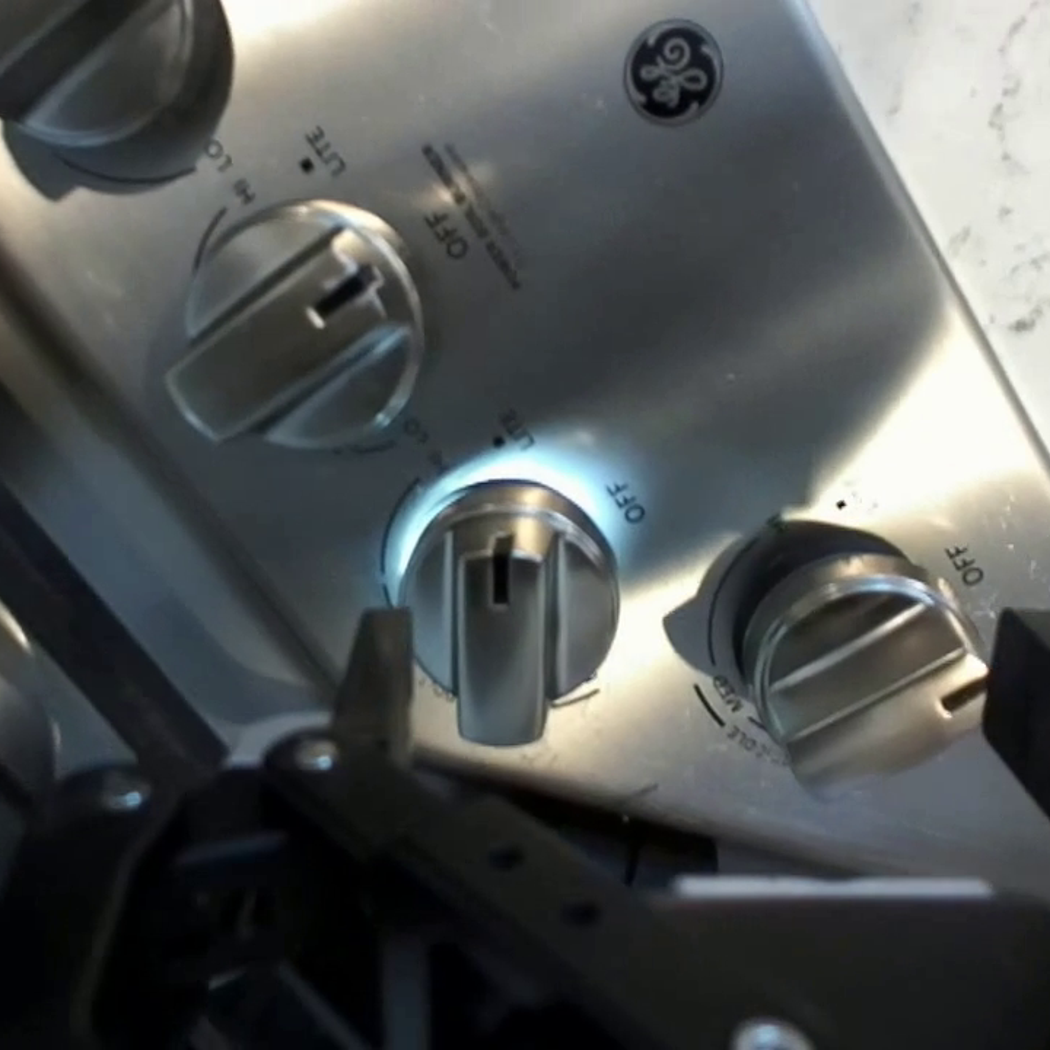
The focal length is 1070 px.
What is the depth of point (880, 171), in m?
0.189
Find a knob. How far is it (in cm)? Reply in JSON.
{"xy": [505, 588], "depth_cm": 18.7}
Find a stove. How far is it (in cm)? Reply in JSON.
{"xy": [659, 468], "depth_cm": 21.2}
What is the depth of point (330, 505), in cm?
22.2
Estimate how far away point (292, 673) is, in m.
0.274
